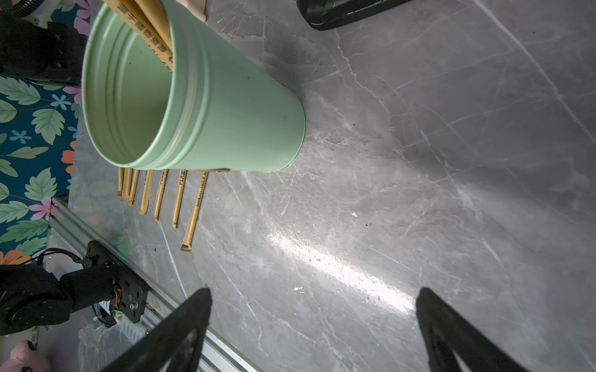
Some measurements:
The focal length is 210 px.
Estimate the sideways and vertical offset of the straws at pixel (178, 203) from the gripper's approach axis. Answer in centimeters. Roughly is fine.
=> Shift 21 centimeters left and 9 centimeters down.
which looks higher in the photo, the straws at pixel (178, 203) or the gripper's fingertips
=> In the photo, the straws at pixel (178, 203) appears higher than the gripper's fingertips.
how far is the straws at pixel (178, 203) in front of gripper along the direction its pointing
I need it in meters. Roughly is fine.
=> Close to 0.22 meters.
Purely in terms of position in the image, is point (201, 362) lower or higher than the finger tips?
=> In the image, point (201, 362) appears lower than the finger tips.
